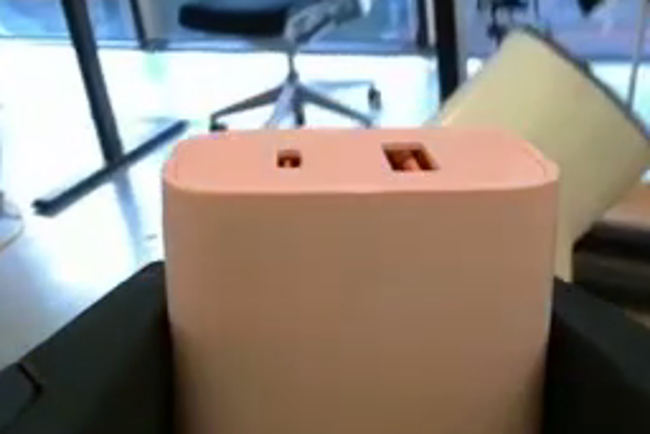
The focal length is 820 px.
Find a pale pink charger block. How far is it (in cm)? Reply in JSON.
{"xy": [361, 315], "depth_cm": 8.4}
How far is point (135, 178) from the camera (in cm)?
298.1
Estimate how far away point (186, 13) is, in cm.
291.3
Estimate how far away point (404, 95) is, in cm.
309.2
